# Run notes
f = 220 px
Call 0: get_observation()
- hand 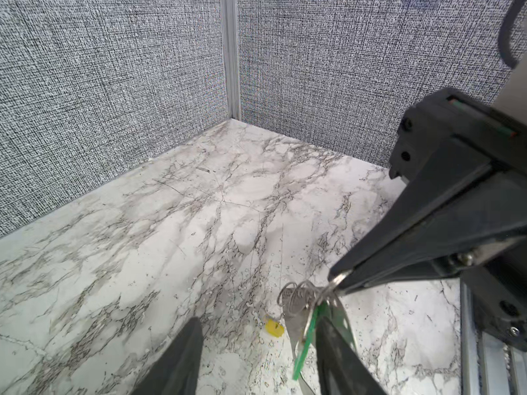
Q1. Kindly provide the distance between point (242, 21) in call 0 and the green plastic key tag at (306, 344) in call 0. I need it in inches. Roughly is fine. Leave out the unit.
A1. 33

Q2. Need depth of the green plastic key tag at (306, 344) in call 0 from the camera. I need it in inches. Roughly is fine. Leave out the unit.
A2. 3

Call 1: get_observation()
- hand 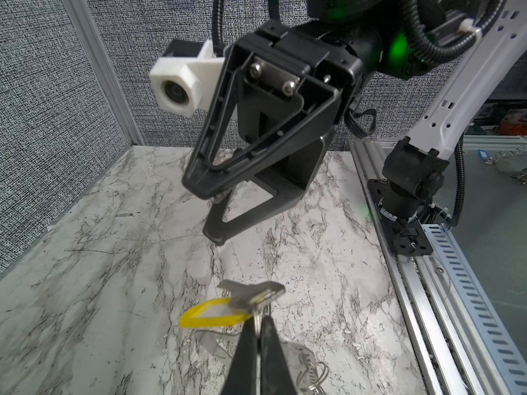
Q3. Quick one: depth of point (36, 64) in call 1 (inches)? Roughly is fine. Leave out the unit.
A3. 19

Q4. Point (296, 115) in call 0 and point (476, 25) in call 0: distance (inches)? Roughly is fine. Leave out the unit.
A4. 17

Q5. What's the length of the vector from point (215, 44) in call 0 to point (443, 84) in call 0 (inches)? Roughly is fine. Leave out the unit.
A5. 25

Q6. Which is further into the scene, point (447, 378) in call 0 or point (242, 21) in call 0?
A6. point (242, 21) in call 0

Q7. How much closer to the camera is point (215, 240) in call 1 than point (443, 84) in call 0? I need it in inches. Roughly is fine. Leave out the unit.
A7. 15

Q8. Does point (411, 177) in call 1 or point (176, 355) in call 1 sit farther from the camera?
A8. point (411, 177) in call 1

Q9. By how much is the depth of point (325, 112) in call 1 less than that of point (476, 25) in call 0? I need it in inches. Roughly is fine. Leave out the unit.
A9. 13

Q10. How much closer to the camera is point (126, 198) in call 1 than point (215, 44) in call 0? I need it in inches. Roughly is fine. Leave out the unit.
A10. 7

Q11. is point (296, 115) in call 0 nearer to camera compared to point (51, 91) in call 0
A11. No.

